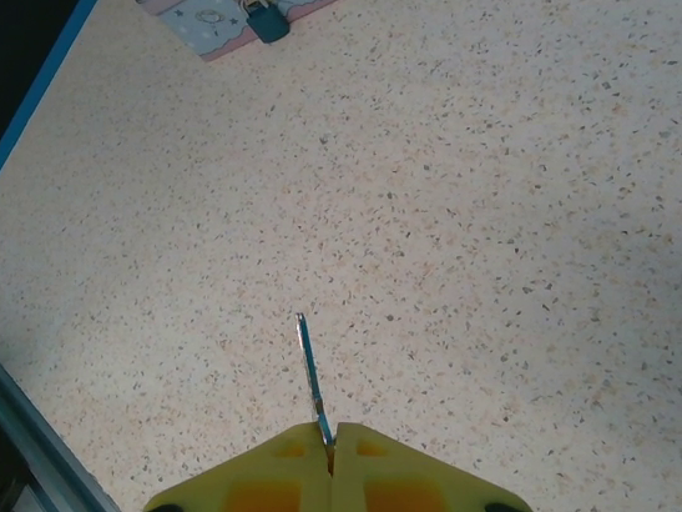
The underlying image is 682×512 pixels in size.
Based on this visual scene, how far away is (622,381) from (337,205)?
0.591ft

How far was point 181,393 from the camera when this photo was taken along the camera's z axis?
0.317m

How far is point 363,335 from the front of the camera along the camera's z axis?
0.269m

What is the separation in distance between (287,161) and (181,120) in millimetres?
141

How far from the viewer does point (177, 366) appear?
1.071ft

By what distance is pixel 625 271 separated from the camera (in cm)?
21.9

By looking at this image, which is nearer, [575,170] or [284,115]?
[575,170]

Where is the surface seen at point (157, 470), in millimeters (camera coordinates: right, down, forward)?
(-118, 137, 304)

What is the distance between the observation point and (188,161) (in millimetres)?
400

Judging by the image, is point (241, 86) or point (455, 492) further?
point (241, 86)

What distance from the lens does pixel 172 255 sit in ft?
1.211

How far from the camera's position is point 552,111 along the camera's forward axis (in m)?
0.262

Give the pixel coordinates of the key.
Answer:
(311, 365)

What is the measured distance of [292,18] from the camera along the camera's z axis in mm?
394

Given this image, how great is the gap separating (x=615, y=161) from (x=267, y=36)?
0.913ft

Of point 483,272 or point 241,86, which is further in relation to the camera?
point 241,86

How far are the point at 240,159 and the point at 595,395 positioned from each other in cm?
27.9

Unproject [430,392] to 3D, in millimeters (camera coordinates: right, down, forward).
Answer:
(44, 67, 240)
